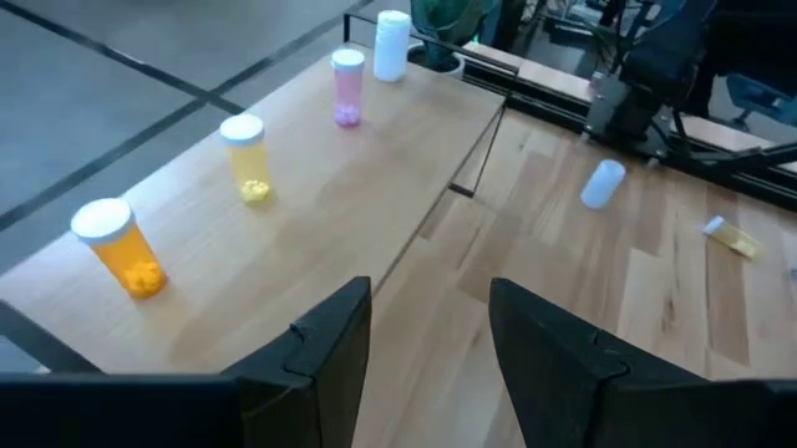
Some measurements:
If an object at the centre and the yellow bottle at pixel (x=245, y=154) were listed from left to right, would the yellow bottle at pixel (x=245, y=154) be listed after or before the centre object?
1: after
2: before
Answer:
2: before
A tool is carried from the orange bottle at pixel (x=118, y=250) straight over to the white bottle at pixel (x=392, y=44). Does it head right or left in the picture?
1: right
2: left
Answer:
1: right
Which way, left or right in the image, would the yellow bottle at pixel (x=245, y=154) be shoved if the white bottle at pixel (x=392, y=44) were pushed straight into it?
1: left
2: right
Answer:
1: left
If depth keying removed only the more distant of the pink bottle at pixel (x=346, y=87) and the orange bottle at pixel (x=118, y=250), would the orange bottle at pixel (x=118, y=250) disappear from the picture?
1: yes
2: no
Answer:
2: no
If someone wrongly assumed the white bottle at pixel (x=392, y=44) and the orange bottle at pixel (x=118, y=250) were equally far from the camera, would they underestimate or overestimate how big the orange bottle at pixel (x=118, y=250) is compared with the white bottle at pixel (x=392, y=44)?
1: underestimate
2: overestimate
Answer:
2: overestimate
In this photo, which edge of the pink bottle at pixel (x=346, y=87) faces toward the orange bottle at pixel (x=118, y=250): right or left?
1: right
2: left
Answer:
2: left
